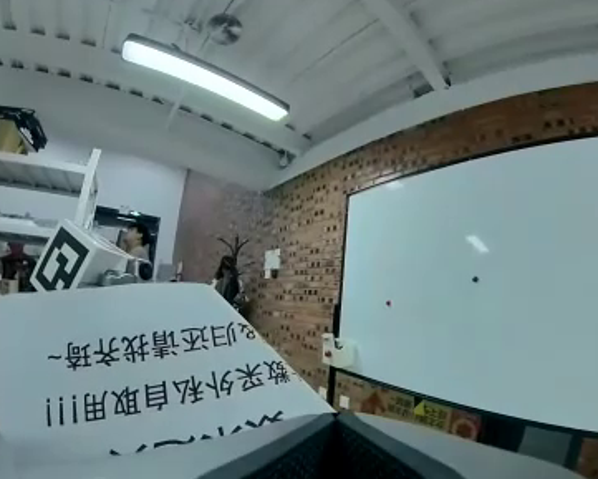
**Question:** In this picture, how far from the camera is the spot at (489, 108)? A rough figure will do. Say it as you would aloud.
**Answer:** one hundred twenty-two centimetres

**Question:** In this picture, how far from the camera is the spot at (355, 164)? A rough figure will do. Say it as you would aloud.
**Answer:** two hundred centimetres

**Question:** In this picture, how far from the camera is the spot at (434, 126)? A rough figure will do. Say it as you would aloud.
**Answer:** one hundred fifty centimetres

